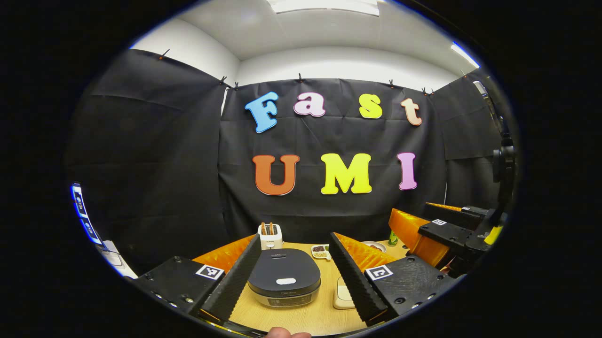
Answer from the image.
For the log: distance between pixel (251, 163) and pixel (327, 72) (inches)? Approximately 41.3 in.
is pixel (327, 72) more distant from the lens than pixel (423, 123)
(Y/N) Y.
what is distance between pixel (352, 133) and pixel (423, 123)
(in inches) Approximately 24.1 in.
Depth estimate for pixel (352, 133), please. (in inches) Approximately 36.4 in.
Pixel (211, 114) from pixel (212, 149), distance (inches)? Approximately 11.7 in.
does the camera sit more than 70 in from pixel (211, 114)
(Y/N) N.
